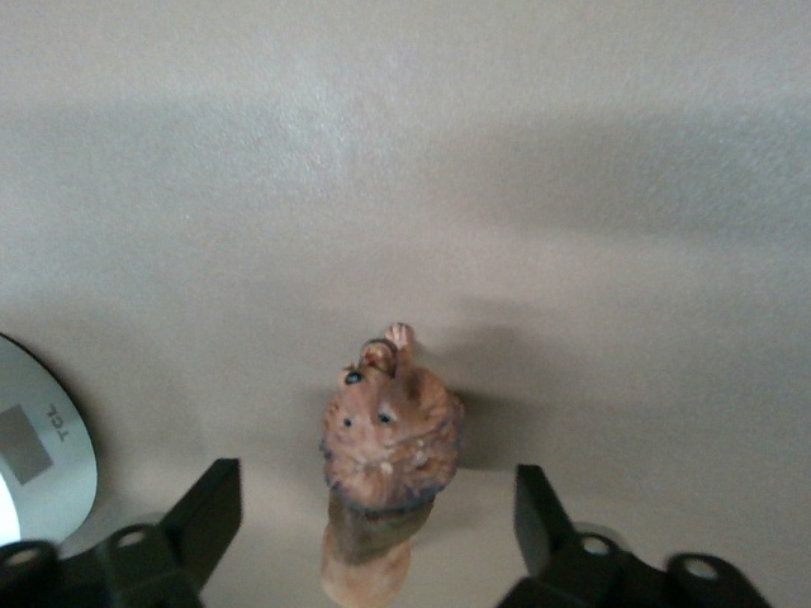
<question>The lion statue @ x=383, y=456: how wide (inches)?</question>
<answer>1.4 inches or so.</answer>
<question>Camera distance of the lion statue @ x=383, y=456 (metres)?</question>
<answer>Approximately 0.112 metres.</answer>
